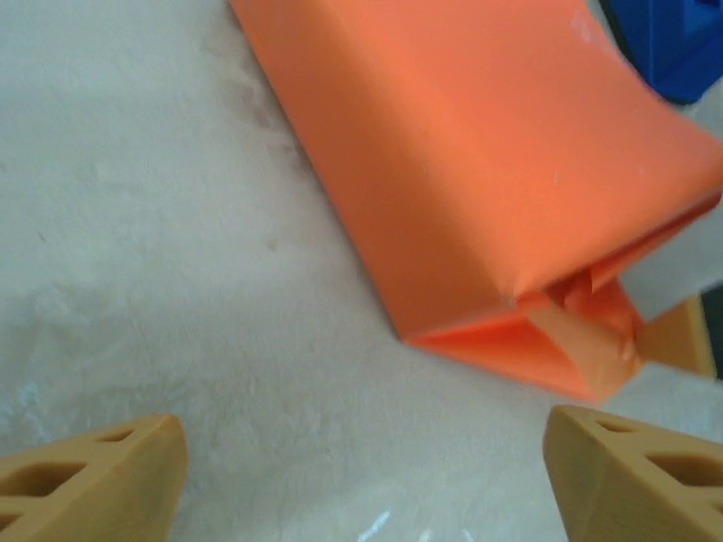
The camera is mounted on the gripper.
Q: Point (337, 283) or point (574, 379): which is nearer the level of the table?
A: point (337, 283)
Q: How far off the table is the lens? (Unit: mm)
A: approx. 177 mm
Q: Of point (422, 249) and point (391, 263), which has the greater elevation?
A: point (422, 249)
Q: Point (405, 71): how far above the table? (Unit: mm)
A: approx. 71 mm
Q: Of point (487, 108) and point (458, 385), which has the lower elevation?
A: point (458, 385)
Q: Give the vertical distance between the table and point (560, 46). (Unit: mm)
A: approx. 76 mm
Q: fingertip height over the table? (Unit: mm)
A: approx. 84 mm
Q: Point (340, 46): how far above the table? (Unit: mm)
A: approx. 61 mm
